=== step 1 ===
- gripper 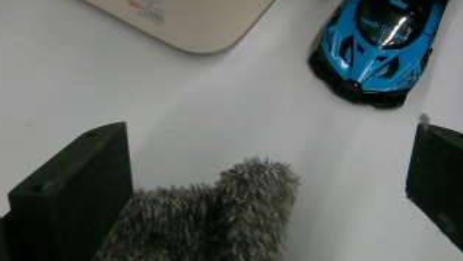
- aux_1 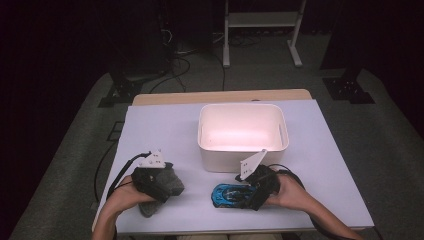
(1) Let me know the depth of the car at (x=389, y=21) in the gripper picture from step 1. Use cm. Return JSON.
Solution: {"answer_cm": 20.3}
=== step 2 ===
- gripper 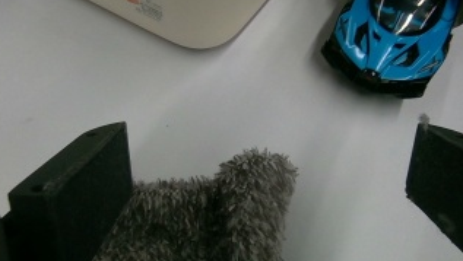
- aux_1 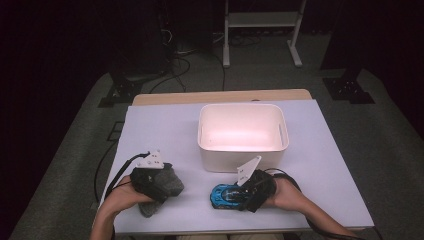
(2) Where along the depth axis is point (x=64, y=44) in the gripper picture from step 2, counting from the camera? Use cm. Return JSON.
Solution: {"answer_cm": 21.7}
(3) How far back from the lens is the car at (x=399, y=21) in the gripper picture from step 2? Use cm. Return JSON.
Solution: {"answer_cm": 18.5}
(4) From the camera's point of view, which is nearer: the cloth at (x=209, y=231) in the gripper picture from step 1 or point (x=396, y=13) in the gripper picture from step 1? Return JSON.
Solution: {"answer": "cloth at (x=209, y=231) in the gripper picture from step 1"}
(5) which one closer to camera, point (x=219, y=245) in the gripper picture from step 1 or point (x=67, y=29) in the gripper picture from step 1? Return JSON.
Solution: {"answer": "point (x=219, y=245) in the gripper picture from step 1"}
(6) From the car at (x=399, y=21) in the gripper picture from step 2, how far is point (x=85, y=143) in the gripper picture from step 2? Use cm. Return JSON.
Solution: {"answer_cm": 18.7}
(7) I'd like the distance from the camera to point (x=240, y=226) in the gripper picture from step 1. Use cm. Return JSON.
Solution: {"answer_cm": 11.1}
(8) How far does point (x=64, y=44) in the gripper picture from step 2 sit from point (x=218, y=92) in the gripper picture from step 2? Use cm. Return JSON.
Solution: {"answer_cm": 11.2}
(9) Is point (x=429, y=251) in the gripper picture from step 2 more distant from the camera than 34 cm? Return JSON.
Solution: {"answer": false}
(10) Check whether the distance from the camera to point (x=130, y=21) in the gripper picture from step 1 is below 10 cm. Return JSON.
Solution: {"answer": false}
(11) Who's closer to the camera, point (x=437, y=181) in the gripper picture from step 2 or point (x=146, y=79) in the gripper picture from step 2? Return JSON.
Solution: {"answer": "point (x=437, y=181) in the gripper picture from step 2"}
